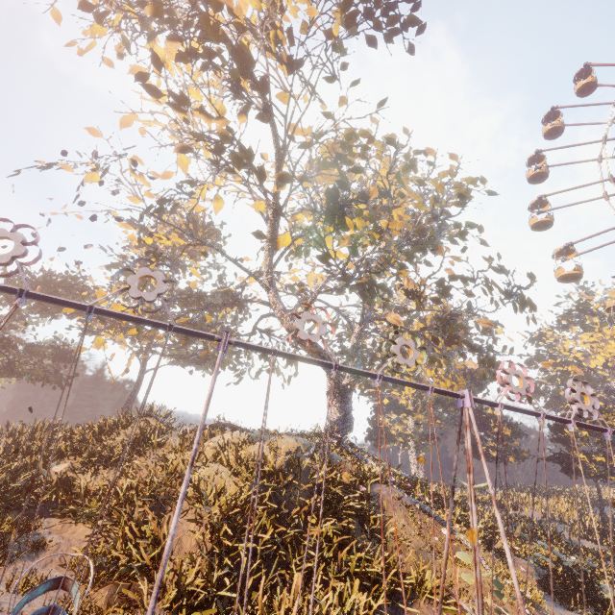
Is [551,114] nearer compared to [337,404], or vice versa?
[337,404]

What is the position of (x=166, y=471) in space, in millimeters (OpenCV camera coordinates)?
(-5580, 6494, 12188)

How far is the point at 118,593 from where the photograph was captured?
28.6 ft

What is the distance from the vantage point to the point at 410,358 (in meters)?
7.51

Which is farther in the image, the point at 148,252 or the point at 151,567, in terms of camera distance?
the point at 148,252

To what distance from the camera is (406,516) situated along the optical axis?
44.7 feet

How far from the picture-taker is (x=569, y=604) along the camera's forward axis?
14492mm

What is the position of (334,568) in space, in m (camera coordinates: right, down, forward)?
(0.87, 8.29, 9.77)

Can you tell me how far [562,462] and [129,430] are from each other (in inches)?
1555

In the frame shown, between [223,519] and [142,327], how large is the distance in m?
13.2

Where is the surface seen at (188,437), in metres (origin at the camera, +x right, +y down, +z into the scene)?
(-6.33, 6.94, 16.39)

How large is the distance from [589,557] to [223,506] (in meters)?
25.5

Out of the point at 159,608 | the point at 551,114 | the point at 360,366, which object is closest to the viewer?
the point at 159,608

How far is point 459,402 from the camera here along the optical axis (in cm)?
772

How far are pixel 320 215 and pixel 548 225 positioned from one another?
22769mm

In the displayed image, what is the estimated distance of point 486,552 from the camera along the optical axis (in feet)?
44.0

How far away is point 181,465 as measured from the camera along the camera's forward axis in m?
12.2

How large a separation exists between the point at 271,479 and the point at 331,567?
3.39 m

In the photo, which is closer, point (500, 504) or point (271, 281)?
point (271, 281)

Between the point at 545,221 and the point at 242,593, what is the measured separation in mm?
31943

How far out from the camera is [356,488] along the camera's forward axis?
560 inches

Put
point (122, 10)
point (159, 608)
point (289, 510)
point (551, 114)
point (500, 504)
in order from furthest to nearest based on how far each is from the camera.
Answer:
point (500, 504)
point (551, 114)
point (122, 10)
point (289, 510)
point (159, 608)

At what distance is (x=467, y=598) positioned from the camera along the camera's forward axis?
10219 millimetres
